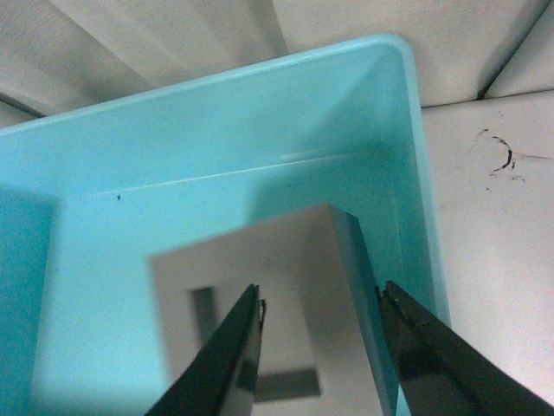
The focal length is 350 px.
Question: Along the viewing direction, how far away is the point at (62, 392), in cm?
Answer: ~27.0 cm

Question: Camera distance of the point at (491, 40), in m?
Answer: ~0.166 m

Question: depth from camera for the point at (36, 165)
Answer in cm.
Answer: ~24.4 cm

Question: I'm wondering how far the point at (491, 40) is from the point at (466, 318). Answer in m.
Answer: ~0.151 m

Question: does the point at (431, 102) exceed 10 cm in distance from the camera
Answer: Yep

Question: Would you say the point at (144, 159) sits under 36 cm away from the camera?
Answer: Yep

